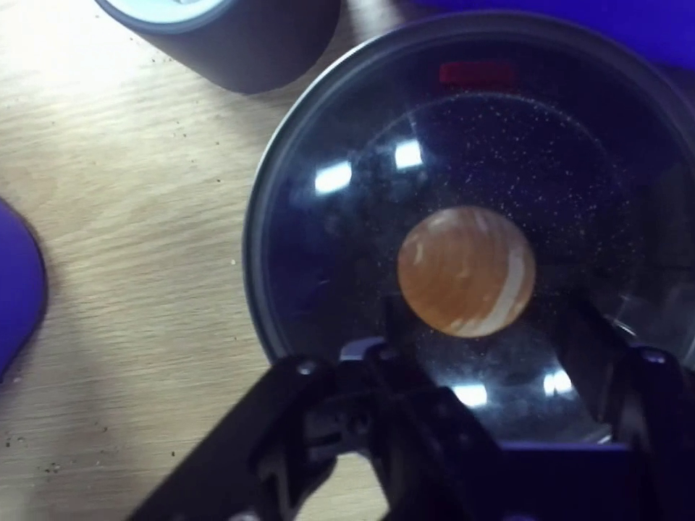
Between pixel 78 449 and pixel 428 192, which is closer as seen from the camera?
pixel 428 192

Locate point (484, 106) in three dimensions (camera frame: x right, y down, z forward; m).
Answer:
(0.042, -0.047, 0.159)

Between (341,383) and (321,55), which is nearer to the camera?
(341,383)

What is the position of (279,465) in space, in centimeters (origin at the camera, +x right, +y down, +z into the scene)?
(-1.2, 3.7, 9.8)

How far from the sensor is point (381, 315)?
172 mm

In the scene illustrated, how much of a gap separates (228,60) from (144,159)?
9.2 cm

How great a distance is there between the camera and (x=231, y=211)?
11.38 inches

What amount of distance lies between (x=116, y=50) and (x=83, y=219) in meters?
0.094

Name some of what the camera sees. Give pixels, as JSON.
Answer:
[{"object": "lid", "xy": [335, 282]}]

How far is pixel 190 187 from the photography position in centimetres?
29.4

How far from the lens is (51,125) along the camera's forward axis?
1.025 ft

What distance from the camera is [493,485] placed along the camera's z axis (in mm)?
74

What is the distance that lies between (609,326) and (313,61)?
19.9 cm

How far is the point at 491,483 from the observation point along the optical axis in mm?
74

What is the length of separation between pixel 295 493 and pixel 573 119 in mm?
128

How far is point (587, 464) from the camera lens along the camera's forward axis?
3.47 inches

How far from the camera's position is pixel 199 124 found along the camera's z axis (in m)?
0.290

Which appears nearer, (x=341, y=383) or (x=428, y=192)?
(x=341, y=383)
